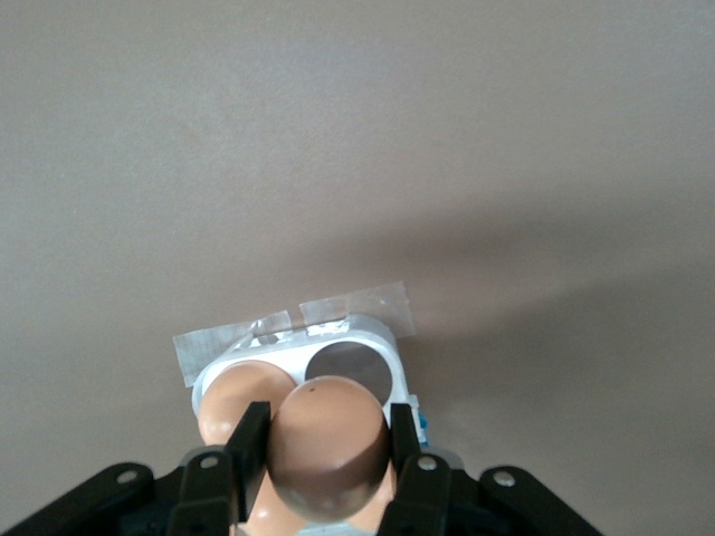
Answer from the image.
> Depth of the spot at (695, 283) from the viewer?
roughly 22.0 cm
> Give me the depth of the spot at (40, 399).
roughly 24.8 cm
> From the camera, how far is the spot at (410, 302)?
roughly 22.8 cm
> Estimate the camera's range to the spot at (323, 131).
roughly 21.3 cm
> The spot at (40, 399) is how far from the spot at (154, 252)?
roughly 11.5 cm
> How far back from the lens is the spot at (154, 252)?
roughly 22.9 cm
